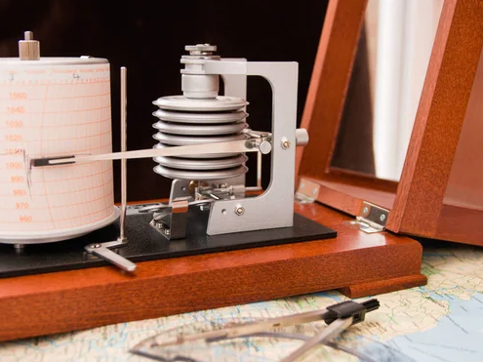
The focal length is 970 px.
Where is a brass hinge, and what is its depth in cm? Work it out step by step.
Pixel: (372, 218)
Opposite edges: (350, 221), (388, 215)
Apparent size = sqrt((388 - 350)^2 + (221 - 215)^2) = 38 px
Real size: about 2.4 cm
Depth = focal length * real size / apparent size = 970 * 2.4 / 38 = 61.3 cm
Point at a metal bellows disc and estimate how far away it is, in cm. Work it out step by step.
Pixel: (200, 132)
Opposite edges: (153, 127), (244, 138)
Apparent size = sqrt((244 - 153)^2 + (138 - 127)^2) = 92 px
Real size: about 5.2 cm
Depth = focal length * real size / apparent size = 970 * 5.2 / 92 = 54.8 cm
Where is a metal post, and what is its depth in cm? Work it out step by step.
Pixel: (123, 149)
Opposite edges: (123, 67), (123, 241)
Apparent size = 241 - 67 = 174 px
Real size: about 9.4 cm
Depth = focal length * real size / apparent size = 970 * 9.4 / 174 = 52.4 cm
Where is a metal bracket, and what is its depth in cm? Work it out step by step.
Pixel: (110, 254)
Opposite edges: (91, 244), (136, 267)
Apparent size = sqrt((136 - 91)^2 + (267 - 244)^2) = 51 px
Real size: about 2.7 cm
Depth = focal length * real size / apparent size = 970 * 2.7 / 51 = 51.4 cm
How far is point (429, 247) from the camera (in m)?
0.643
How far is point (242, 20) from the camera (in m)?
0.708
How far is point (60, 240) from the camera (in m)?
0.531
